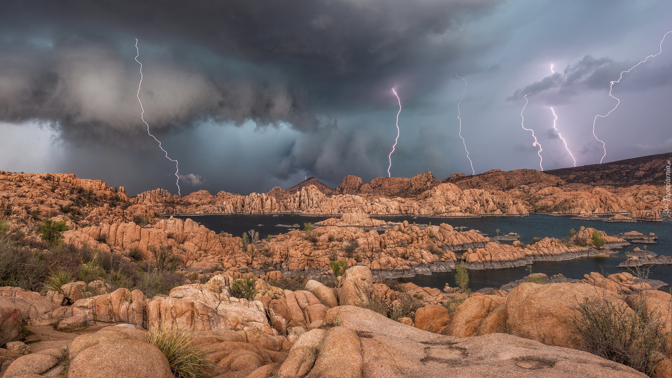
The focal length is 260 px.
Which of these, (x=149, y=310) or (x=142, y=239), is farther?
(x=142, y=239)

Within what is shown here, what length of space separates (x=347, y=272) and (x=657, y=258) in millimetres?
80483

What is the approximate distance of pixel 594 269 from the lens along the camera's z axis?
183 ft

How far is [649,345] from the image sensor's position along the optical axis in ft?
19.9

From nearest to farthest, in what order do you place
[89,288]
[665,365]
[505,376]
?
[505,376], [665,365], [89,288]

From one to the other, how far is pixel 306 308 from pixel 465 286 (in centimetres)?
3701

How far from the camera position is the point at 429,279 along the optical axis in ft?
172

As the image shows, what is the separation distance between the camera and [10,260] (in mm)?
12086

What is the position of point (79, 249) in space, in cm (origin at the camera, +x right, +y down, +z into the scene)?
(-2144, 504, 2158)

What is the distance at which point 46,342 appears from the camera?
23.1 feet

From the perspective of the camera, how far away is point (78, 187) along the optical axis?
2628 inches

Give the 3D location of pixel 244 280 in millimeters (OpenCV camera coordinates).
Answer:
(-6376, 6400, 18000)

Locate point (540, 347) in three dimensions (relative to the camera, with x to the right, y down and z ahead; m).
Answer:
(5.25, 4.06, 6.64)

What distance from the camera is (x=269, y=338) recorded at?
420 inches

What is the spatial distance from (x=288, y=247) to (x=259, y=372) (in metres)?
56.4

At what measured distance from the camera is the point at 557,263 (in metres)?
61.0

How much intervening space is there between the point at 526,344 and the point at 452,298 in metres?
27.6

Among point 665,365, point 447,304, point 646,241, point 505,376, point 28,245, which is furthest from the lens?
point 646,241

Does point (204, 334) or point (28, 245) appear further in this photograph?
point (28, 245)

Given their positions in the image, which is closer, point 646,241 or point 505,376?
point 505,376

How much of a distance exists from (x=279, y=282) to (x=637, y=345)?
29.6 meters

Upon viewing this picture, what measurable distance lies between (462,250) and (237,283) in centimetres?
7089

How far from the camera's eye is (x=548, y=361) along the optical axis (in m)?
5.55
